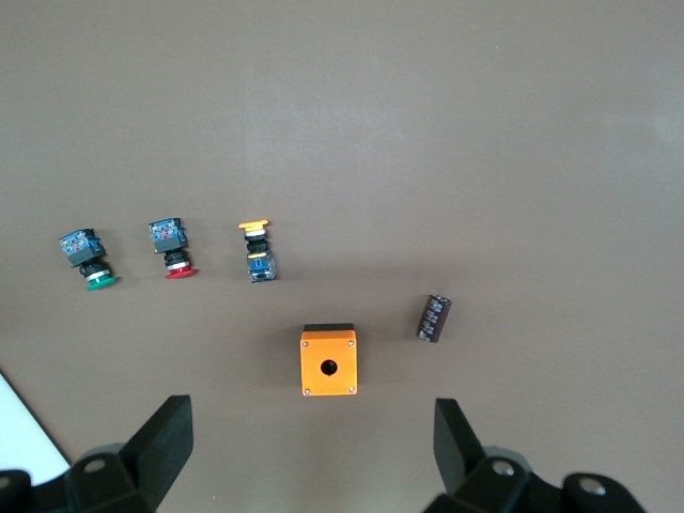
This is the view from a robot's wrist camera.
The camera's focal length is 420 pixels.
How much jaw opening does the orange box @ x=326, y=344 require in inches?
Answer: roughly 2.8 inches
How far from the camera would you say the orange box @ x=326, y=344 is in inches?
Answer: roughly 21.0 inches
